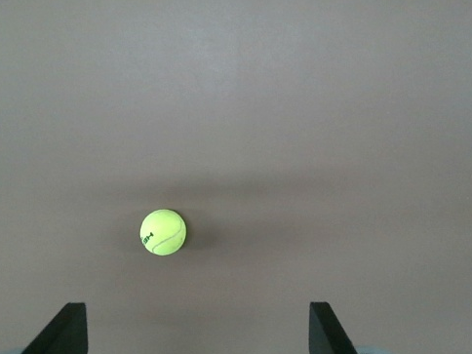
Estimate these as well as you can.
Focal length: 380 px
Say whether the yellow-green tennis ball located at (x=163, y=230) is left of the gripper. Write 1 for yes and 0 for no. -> 1
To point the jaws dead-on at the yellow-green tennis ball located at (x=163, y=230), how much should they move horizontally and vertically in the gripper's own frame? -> 75 millimetres left / 59 millimetres down
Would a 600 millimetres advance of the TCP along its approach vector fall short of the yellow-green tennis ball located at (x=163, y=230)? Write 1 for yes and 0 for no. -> 0
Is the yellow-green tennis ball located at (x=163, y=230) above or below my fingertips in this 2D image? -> above
